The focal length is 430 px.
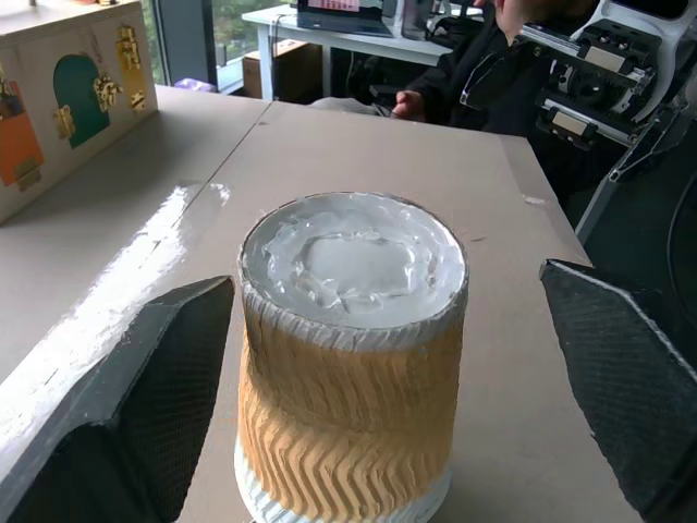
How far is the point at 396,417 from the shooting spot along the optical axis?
0.094 meters

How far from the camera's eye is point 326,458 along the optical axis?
0.097m

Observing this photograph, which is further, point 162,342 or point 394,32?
point 394,32

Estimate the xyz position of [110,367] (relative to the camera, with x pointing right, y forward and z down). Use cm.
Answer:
(-3.5, 6.1, 1.5)

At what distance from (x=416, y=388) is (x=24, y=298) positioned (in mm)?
316

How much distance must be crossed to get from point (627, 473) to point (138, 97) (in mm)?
591

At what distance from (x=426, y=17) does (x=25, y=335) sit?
54.96 inches

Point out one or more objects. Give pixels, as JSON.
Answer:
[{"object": "person", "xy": [479, 56]}]

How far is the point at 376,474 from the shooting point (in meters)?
0.101

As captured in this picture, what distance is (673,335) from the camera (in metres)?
0.061

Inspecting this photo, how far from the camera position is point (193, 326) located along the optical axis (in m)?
0.078

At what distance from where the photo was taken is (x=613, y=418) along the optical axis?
73mm

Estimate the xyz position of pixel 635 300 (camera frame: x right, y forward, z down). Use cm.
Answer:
(4.6, 6.8, 0.6)

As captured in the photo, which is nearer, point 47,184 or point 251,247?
point 251,247

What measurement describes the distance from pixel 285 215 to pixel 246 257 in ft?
0.053

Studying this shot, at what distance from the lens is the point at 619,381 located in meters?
0.071

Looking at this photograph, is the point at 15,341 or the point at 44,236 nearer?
the point at 15,341

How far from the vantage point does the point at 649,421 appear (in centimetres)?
6.4
